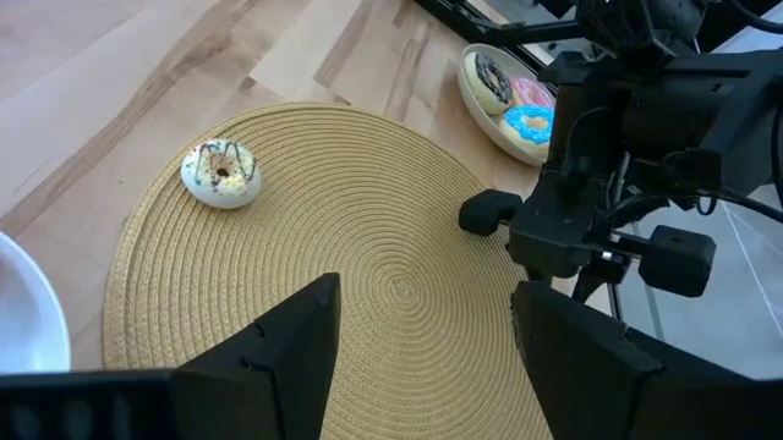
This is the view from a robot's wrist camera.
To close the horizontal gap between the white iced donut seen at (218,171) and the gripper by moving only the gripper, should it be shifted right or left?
left

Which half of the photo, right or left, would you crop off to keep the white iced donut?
right

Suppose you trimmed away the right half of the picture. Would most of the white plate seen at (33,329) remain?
yes

